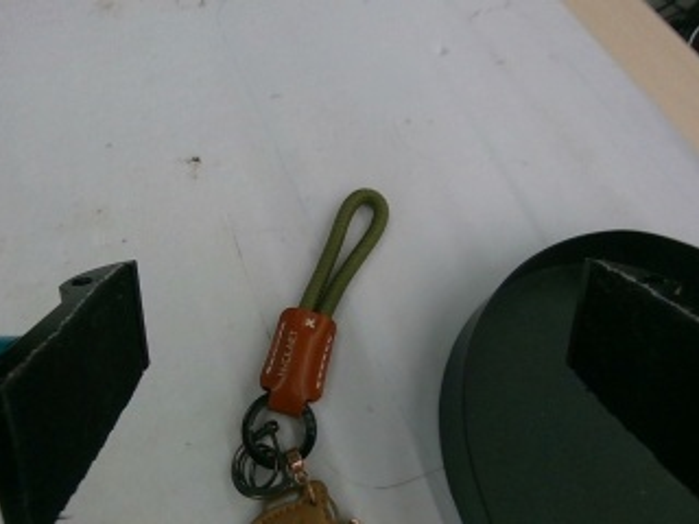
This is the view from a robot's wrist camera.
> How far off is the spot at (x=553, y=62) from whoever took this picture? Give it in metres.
The depth is 0.286 m.
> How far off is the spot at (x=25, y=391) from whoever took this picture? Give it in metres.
The depth is 0.057 m.
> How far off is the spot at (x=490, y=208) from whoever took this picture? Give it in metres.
The depth is 0.235 m.
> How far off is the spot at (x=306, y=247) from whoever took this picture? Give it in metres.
The depth is 0.213 m.
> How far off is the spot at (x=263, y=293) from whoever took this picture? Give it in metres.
The depth is 0.201 m.
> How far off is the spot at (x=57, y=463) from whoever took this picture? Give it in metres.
The depth is 0.064 m.
